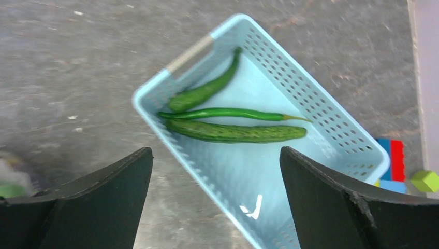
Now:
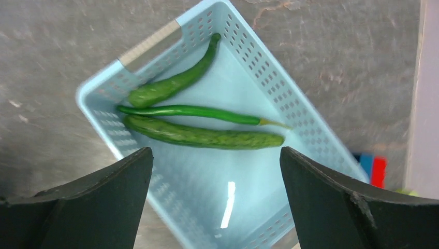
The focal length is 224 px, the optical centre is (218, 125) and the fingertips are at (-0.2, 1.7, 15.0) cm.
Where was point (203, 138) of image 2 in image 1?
[237, 133]
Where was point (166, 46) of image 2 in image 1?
[201, 58]
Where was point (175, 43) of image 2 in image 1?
[208, 55]
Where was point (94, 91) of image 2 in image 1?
[147, 95]
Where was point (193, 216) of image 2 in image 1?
[231, 207]
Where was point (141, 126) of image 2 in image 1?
[181, 126]
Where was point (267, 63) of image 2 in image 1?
[287, 64]
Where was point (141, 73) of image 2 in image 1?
[180, 82]
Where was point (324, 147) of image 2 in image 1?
[345, 132]
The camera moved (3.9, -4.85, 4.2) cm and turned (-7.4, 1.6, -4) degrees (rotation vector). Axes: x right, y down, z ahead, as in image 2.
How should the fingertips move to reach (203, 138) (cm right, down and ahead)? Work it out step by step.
Same point in image 1: (237, 133)
Lens distortion: small
Without the rotation = (237, 133) rotated by (7.4, -1.6, 4) degrees = (231, 105)
Parallax in y = 105 - 138 = -33 px
Pixels from centre = 105 - 125 = -20 px
Depth = (focal length × move down - pixels from centre × move ahead) / parallax = (224 × (-4.85) - (-20) × 4.2) / (-33) = (-1086.4 - (-84)) / (-33) = -1002.4 / (-33) = 30.4 cm
Right of the camera = (x - centre x) × depth / focal length = (203 - 218) × 30.4 / 224 = -2.0 cm
Down from the camera = (y - centre y) × depth / focal length = (138 - 125) × 30.4 / 224 = 1.8 cm
From the fingertips = (right, down, depth) - fingertips = (-2.0, 1.8, 30.4) - (-0.2, 1.7, 15.0) = (-1.8, 0.1, 15.4) cm
If I closed now, would that point be between the fingertips? no
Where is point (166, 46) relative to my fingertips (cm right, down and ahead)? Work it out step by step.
Same point in image 1: (201, 58)
Lens distortion: small
Without the rotation = (201, 58) rotated by (7.4, -1.6, 4) degrees = (200, 24)
Parallax in x = 200 - 166 = 34 px
Pixels from centre = 200 - 218 = -18 px
Depth = (focal length × move right - pixels from centre × move ahead) / parallax = (224 × 3.9 - (-18) × 4.2) / 34 = (873.6 - (-75.6)) / 34 = 949.2 / 34 = 27.9 cm
Right of the camera = (x - centre x) × depth / focal length = (166 - 218) × 27.9 / 224 = -6.5 cm
Down from the camera = (y - centre y) × depth / focal length = (46 - 125) × 27.9 / 224 = -9.8 cm
From the fingertips = (right, down, depth) - fingertips = (-6.5, -9.8, 27.9) - (-0.2, 1.7, 15.0) = (-6.3, -11.5, 12.9) cm
If I closed now, would that point be between the fingertips? no
